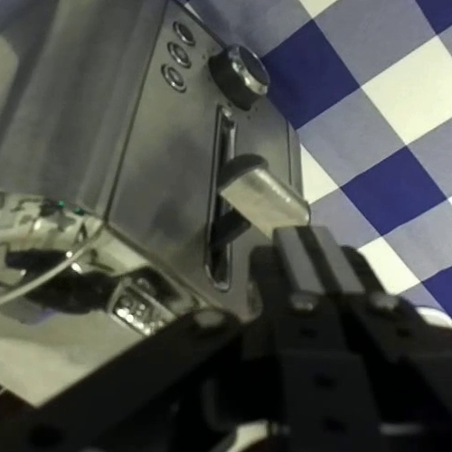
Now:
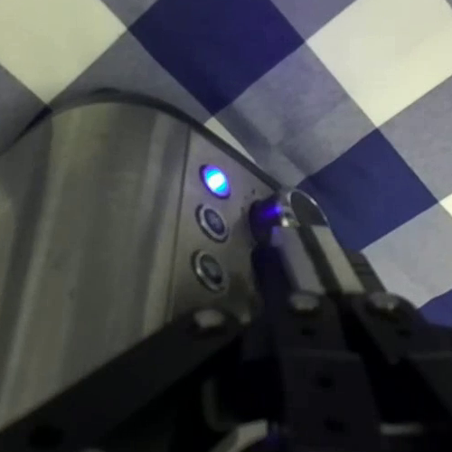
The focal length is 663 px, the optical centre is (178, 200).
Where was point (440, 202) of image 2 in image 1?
[362, 87]
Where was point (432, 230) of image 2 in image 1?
[356, 112]
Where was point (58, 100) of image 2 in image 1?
out of view
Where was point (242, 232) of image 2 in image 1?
[201, 68]
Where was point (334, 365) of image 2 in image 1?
on the gripper
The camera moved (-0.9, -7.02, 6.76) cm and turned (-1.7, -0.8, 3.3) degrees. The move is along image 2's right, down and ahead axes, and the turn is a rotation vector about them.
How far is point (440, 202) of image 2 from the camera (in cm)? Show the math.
Same point in image 1: (362, 87)
Lens distortion: small
Without the rotation = (362, 87) rotated by (1.7, 0.8, -3.3) degrees = (366, 55)
Shift in y = 55 − 202 = -147 px
Pixels from centre = 55 − 200 = -145 px
Depth = (focal length × move down − pixels from centre × move ahead) ÷ shift = (663 × (-7.02) − (-145) × 6.76) ÷ (-147) = (-4654.26 − (-980.2)) ÷ (-147) = -3674.06 ÷ (-147) = 25.0 cm
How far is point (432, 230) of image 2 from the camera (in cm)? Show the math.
Same point in image 1: (356, 112)
Lens distortion: small
Without the rotation = (356, 112) rotated by (1.7, 0.8, -3.3) degrees = (361, 81)
Shift in y = 81 − 230 = -149 px
Pixels from centre = 81 − 200 = -119 px
Depth = (focal length × move down − pixels from centre × move ahead) ÷ shift = (663 × (-7.02) − (-119) × 6.76) ÷ (-149) = (-4654.26 − (-804.44)) ÷ (-149) = -3849.82 ÷ (-149) = 25.8 cm
